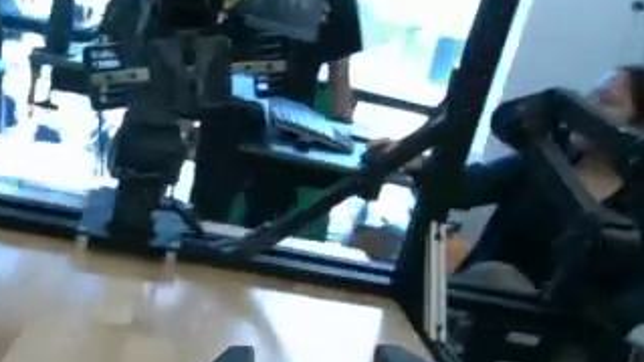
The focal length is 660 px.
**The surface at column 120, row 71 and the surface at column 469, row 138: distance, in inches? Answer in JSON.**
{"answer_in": 17}

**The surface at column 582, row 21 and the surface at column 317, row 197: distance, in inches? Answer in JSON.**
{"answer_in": 125}

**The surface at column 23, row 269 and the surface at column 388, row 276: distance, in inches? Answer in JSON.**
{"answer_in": 18}

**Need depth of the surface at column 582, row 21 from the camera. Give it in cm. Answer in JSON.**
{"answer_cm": 361}

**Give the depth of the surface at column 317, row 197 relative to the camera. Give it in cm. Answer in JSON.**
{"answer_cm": 84}

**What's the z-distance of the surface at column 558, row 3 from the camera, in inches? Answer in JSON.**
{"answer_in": 141}

